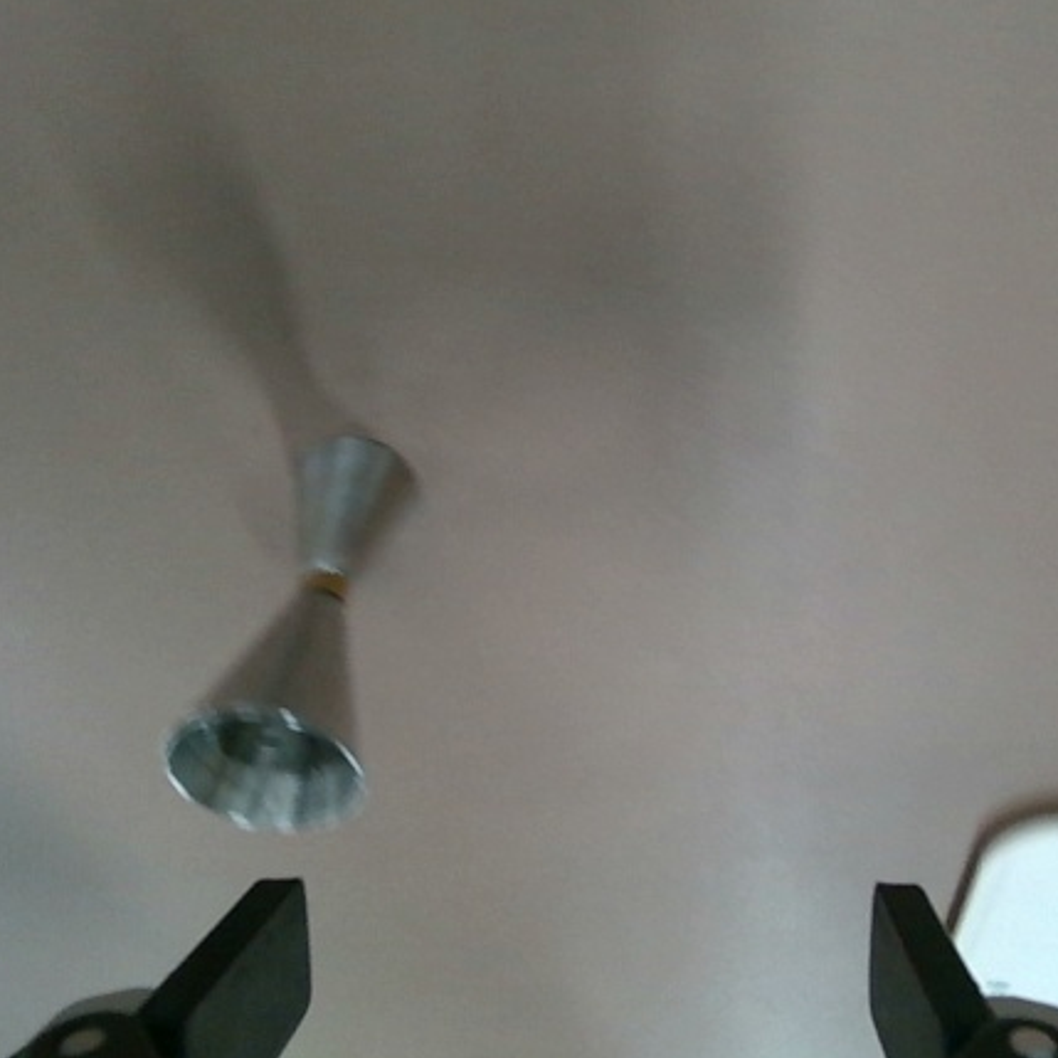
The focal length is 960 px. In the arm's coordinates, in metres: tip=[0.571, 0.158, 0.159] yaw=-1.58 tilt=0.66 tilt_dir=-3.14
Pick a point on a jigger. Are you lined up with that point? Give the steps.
Jigger: at (311, 654)
Going straight down, the gripper lands at: (603, 399)
Gap right in the image ≈ -0.076 m
Gap up in the image ≈ -0.023 m
Image right, in the arm's axes = (cos(yaw), sin(yaw)) = (cos(-1.58), sin(-1.58)) = (-0.009, -1.000)
Image up, in the arm's axes = (-sin(yaw), cos(yaw)) = (1.000, -0.009)
Move = gap right · image right + gap up · image up = -0.076 · (-0.009, -1.000) + (-0.023) · (1.000, -0.009) = (-0.022, 0.076) m
Goal = tip + move = (0.571, 0.158) + (-0.022, 0.076) = (0.549, 0.234) m
Length of the move = √((-0.022)² + 0.076²) = 0.079 m
Lined up (within 0.02 m)? 0.079 ≥ 0.02, so no
